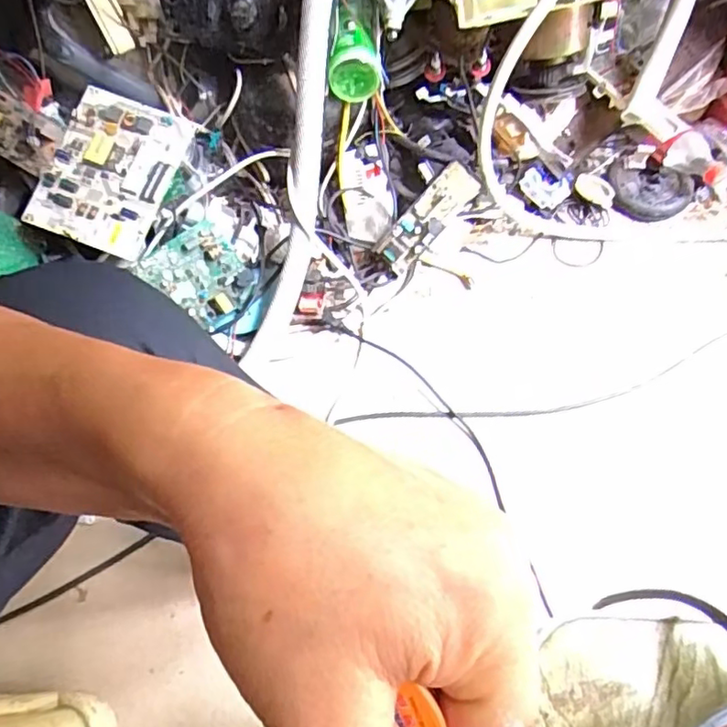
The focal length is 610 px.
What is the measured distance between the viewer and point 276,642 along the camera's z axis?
5.46 inches

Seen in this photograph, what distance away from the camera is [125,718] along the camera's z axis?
673 mm

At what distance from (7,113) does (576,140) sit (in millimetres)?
790

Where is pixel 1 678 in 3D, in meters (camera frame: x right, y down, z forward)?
(-0.406, 0.353, 0.683)

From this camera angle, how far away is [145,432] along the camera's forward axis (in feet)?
0.52

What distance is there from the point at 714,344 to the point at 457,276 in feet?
1.25

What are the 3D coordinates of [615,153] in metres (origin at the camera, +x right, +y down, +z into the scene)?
(0.416, -0.346, 1.004)

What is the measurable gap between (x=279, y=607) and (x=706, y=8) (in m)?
1.09

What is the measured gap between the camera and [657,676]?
0.28m

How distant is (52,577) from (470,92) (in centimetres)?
87.4

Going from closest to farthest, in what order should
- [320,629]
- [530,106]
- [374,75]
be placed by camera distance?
[320,629] → [374,75] → [530,106]

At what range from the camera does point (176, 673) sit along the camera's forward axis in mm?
694

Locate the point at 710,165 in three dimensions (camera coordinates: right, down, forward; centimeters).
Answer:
(53.0, -30.3, 92.9)

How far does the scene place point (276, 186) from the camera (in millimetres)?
941

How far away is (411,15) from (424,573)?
2.863 ft

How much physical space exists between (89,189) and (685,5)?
32.78 inches

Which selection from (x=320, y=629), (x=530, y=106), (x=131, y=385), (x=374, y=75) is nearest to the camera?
(x=320, y=629)

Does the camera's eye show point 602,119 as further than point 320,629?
Yes

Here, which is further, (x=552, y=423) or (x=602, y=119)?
(x=602, y=119)

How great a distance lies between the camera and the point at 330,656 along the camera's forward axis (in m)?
0.14

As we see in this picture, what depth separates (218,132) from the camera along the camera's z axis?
90.2 centimetres

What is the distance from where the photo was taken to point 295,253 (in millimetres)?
881

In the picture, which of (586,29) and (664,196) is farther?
(664,196)
